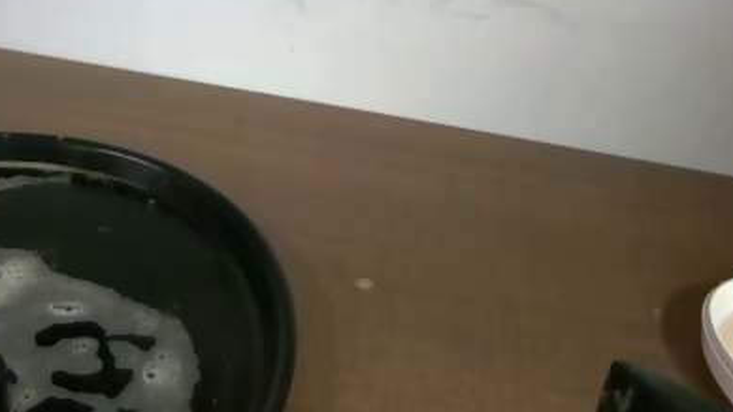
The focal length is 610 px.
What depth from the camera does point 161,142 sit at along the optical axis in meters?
0.50

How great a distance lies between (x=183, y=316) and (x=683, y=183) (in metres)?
0.50

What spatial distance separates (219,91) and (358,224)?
0.25 m

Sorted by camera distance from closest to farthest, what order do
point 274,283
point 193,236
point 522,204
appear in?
point 274,283 < point 193,236 < point 522,204

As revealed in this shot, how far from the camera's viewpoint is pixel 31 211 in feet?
1.26

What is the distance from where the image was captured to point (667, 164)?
65.0cm

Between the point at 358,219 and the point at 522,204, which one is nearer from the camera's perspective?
the point at 358,219

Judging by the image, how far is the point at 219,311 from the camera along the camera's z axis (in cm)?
34.4

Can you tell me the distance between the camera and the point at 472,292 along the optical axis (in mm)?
411

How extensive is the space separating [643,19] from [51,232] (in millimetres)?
529

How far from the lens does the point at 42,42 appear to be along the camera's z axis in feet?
1.96

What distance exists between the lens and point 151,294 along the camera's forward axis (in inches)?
13.56

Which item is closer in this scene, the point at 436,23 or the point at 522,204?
the point at 522,204

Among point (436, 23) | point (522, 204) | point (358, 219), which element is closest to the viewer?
point (358, 219)

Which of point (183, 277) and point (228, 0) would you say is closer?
point (183, 277)

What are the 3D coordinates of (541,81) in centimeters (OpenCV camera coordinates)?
(16.9, -12.2, 60.7)

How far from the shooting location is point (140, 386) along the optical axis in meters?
0.29

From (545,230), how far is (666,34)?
238 mm

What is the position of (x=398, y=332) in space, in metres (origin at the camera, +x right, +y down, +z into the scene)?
(0.018, 0.073, 0.366)

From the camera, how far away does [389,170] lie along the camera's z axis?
530 millimetres

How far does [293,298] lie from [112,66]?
0.38 metres

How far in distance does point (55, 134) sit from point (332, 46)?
270 millimetres

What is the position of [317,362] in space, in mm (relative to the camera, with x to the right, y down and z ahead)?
(-27, 84, 334)
